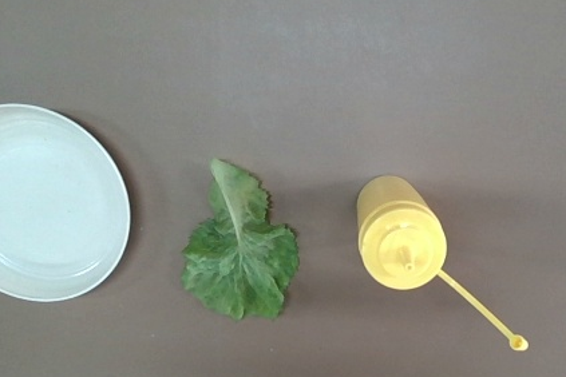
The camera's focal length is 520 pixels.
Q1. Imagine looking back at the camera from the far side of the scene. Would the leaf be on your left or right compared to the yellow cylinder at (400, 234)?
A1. right

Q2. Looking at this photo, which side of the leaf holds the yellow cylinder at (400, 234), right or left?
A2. right

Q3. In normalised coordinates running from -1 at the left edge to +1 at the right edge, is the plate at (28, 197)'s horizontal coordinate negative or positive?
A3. negative

